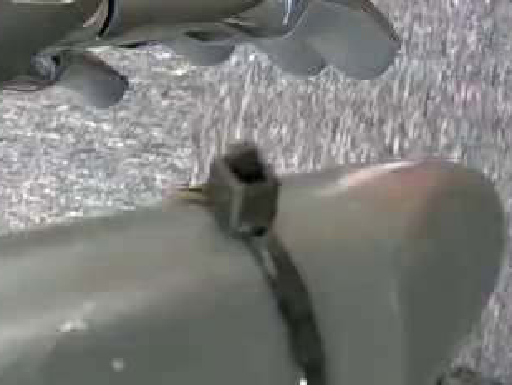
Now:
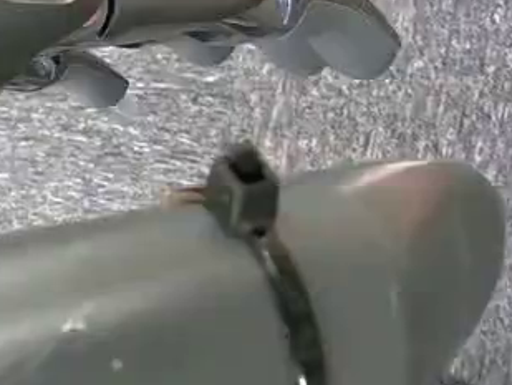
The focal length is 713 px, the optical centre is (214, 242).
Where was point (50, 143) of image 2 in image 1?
[23, 142]
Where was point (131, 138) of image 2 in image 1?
[104, 134]
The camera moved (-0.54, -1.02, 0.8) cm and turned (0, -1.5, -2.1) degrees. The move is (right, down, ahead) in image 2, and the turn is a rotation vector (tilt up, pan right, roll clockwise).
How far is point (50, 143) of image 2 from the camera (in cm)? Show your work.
Match in image 1: (23, 142)
Lens distortion: small
Corrected for the turn = (23, 142) rotated by (0, 1.5, 2.1) degrees = (47, 136)
Parallax in y = 136 - 143 = -7 px, too small to triangulate
Depth by eye ≈ 87.5 cm
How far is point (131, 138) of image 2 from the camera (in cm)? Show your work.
Match in image 1: (104, 134)
Lens distortion: small
Corrected for the turn = (104, 134) rotated by (0, 1.5, 2.1) degrees = (127, 131)
Parallax in y = 131 - 138 = -7 px, too small to triangulate
Depth by eye ≈ 79.8 cm
